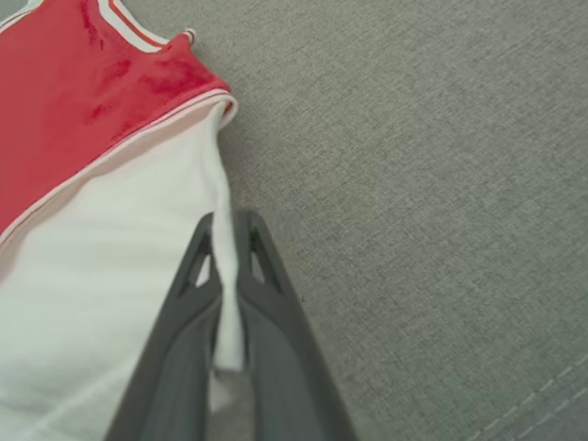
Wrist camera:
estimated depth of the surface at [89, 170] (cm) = 16
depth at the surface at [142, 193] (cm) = 15
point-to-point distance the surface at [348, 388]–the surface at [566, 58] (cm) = 14
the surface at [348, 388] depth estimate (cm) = 15
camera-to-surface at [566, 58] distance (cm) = 19
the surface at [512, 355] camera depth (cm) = 15
